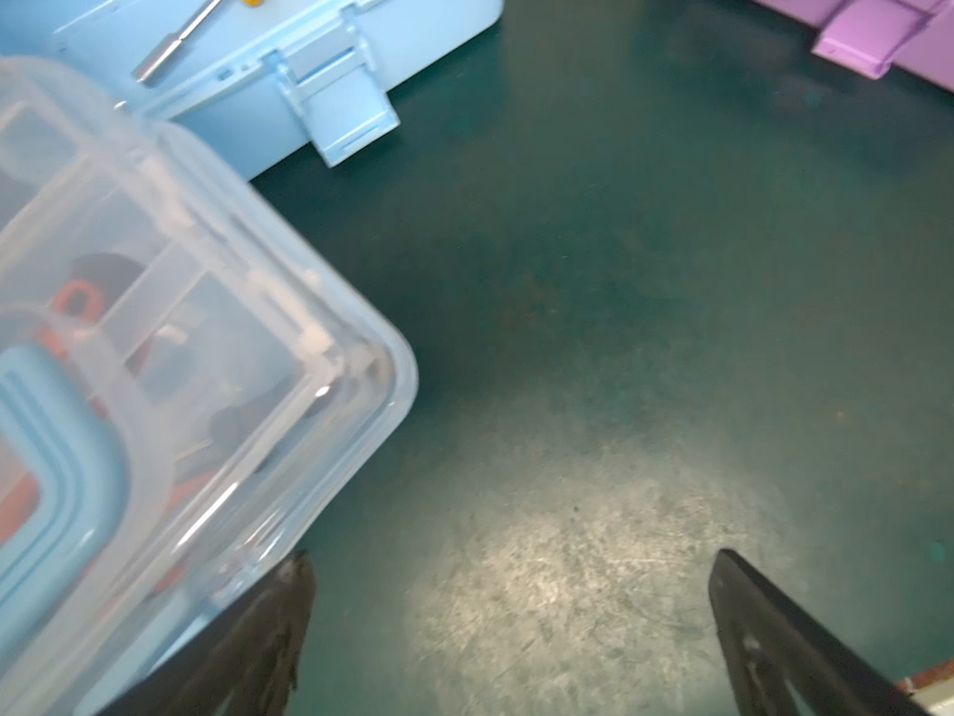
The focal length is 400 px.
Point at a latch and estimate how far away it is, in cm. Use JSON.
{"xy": [337, 98], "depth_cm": 21.1}
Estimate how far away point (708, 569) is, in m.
0.234
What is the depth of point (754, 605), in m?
0.079
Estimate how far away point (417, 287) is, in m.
0.241
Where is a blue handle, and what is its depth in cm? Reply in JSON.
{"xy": [61, 439], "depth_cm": 10.6}
